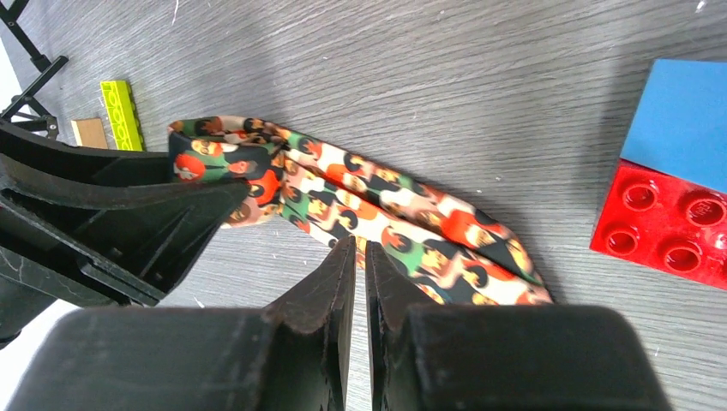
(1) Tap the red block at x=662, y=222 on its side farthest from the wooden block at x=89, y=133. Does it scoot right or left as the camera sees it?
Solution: Left.
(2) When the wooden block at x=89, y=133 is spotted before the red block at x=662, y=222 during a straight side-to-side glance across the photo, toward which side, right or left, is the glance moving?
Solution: Right.
